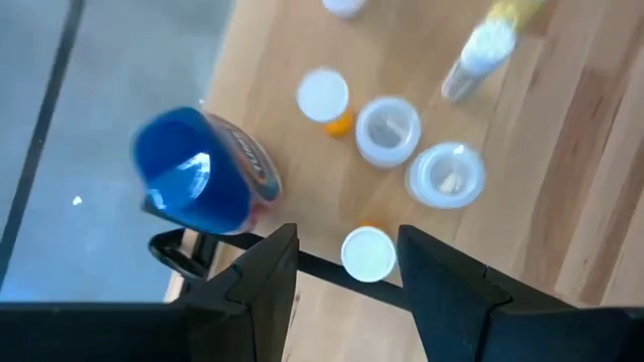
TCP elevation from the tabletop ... 10.1 inches
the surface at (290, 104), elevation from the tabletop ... 5.9 inches
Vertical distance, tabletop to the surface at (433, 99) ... 5.9 inches
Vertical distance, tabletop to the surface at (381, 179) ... 5.9 inches
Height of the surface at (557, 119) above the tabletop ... 0.0 inches
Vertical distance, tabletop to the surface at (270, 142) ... 5.9 inches
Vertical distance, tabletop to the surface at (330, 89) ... 8.3 inches
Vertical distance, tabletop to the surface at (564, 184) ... 0.0 inches
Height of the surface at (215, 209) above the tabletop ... 9.0 inches
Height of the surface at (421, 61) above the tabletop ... 5.9 inches
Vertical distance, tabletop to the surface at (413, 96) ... 5.9 inches
